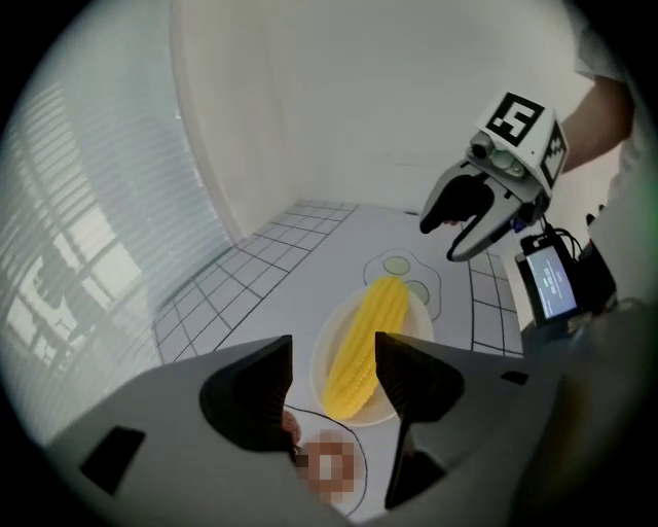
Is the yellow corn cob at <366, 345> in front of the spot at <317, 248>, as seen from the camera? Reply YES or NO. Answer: YES
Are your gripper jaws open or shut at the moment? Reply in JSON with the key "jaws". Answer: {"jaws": "open"}
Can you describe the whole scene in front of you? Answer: I'm looking past my two dark gripper jaws at a white surface with black grid lines and simple drawn shapes, where some food sits on a pale plate. To the right, a person's arm is next to another gripper with black-and-white square markers, and a small lit screen is nearby. There are pale walls behind and a bright, glossy area with reflections on the left.
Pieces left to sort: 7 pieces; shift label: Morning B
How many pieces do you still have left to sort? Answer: 7 pieces
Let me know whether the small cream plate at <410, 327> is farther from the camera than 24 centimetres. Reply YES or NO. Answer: NO
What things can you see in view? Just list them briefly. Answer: Corn cob, pale plate, two grippers, marker tags, small screen, person's arm
